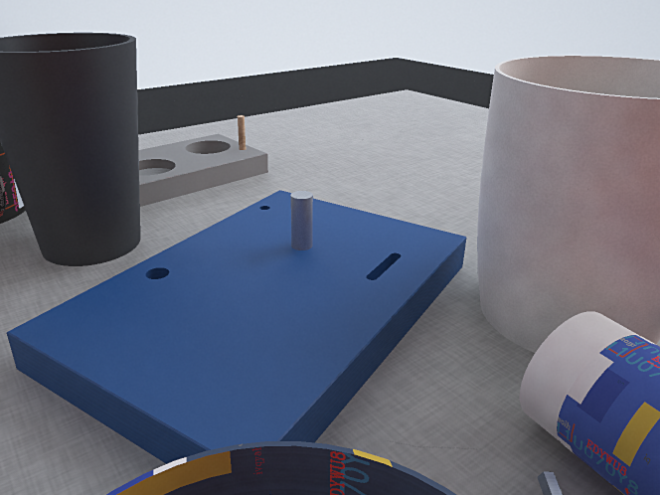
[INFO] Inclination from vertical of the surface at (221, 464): 0 deg
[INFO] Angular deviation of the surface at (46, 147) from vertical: 6 deg
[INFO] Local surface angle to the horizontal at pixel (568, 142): 89 deg
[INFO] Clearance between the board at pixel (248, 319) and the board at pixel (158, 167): 7 cm
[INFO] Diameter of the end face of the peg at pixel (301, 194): 1 cm
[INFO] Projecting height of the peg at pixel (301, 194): 3 cm
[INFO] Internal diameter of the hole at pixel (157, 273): 1 cm
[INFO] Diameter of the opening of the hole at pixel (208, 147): 4 cm
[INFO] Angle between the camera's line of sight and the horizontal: 27 deg
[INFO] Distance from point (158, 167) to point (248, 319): 23 cm
